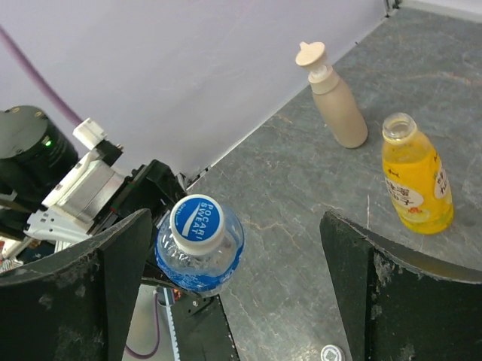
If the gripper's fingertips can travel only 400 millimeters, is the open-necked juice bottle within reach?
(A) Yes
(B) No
A
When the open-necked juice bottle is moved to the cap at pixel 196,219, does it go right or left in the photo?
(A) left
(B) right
A
